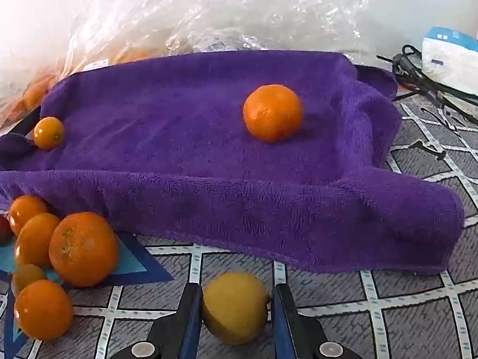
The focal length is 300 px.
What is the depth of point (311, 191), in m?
0.129
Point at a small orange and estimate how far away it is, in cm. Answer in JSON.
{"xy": [48, 132], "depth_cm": 24.0}
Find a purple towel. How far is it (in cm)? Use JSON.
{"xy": [192, 156], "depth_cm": 21.1}
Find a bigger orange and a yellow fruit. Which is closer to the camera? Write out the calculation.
Bigger orange: at (273, 112), depth ≈ 19.0 cm
Yellow fruit: at (234, 307), depth ≈ 10.1 cm
Comparison: 10.1 < 19.0
Answer: yellow fruit
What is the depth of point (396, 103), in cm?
23.7
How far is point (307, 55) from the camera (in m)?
0.257
